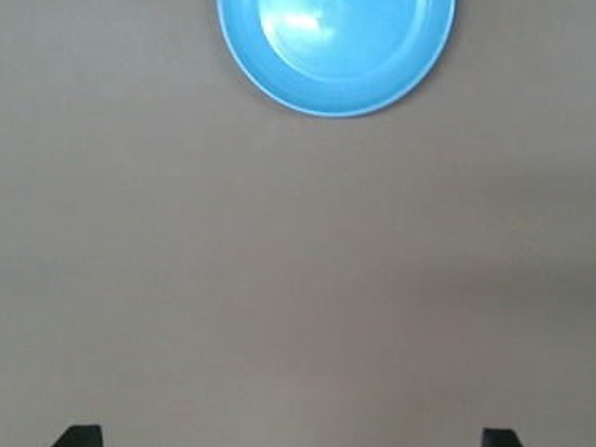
**Question:** Work out how far point (428, 50) is from the camera's viewpoint. Answer in millimetres.
**Answer:** About 541 mm

**Question:** Can you measure point (258, 444) to point (410, 205) (millimetres)?
**Answer:** About 285 mm

**Question:** Out of point (484, 78) and point (9, 355), which is closer in?
**Answer:** Point (484, 78)

**Question:** Give me the depth of point (35, 383). Answer in millimetres.
**Answer:** About 659 mm

